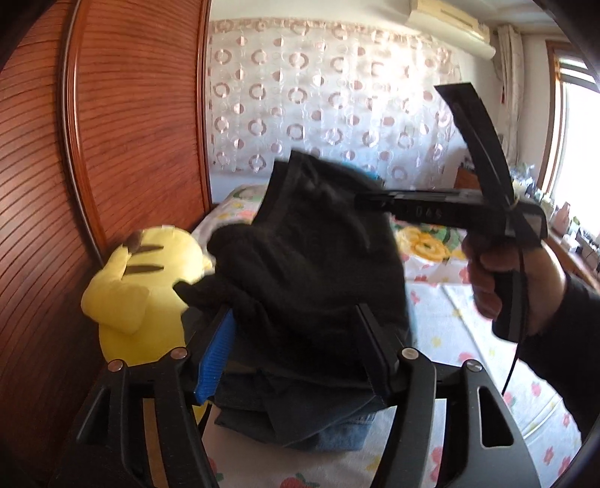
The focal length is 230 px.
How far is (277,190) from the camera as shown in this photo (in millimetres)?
214

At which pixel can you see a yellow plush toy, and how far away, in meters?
(139, 285), 0.348 meters

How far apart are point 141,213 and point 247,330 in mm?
680

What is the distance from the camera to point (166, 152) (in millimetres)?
673

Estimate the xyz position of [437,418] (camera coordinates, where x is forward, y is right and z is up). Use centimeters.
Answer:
(15.8, 14.6, -16.7)

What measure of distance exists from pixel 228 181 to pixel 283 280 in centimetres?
203.8

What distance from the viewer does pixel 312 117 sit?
160.7 centimetres

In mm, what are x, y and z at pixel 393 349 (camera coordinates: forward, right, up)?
(75, 37, -35)

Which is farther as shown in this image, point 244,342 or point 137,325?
point 137,325

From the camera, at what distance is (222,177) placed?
1.945 metres

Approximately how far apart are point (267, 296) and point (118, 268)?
0.417 meters

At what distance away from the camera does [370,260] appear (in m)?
0.159

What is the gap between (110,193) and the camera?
449 millimetres

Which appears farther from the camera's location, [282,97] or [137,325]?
[282,97]

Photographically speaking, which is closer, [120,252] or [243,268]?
[243,268]

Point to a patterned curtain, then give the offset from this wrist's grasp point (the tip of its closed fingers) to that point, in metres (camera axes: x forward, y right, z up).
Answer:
[338,94], offset (1.344, 0.343, 1.283)

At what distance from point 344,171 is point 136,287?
1.225ft

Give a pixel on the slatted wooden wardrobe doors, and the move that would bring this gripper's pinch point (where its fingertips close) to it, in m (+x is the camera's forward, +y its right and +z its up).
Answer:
(131, 131), offset (0.341, -0.461, 0.384)

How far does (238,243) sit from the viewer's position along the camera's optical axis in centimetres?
12.7

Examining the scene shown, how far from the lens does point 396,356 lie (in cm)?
7.1
